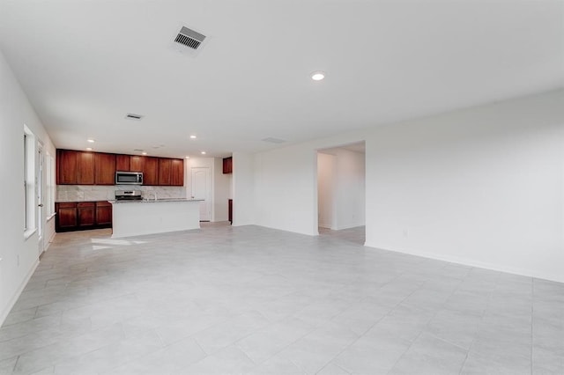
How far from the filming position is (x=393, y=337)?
6.71ft

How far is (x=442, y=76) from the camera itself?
9.48 feet

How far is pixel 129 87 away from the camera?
3.20 m

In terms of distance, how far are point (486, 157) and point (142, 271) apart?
5310 millimetres

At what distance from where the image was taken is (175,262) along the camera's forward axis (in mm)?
4152

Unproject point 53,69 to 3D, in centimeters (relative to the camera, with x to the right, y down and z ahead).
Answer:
(-243, -125, 274)

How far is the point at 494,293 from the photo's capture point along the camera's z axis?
9.55 feet

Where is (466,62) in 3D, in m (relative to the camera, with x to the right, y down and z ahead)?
(1.85, -1.25, 2.59)

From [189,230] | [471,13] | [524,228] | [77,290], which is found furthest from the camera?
[189,230]

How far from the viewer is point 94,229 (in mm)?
7832

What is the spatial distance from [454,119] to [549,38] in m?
2.04

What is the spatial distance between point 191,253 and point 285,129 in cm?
306

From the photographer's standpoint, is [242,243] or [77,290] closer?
[77,290]

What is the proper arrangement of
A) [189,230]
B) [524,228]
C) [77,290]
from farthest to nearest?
1. [189,230]
2. [524,228]
3. [77,290]

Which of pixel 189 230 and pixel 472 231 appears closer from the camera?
pixel 472 231

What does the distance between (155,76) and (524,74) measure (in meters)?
4.10

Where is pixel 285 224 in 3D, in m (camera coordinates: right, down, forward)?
(0.12, 1.06, 7.50)

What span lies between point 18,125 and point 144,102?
1.40m

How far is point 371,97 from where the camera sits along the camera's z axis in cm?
354

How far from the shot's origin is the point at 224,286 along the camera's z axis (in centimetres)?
312

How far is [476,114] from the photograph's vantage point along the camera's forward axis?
393 cm

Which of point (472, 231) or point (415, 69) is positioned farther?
point (472, 231)

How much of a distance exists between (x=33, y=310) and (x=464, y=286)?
4.66m
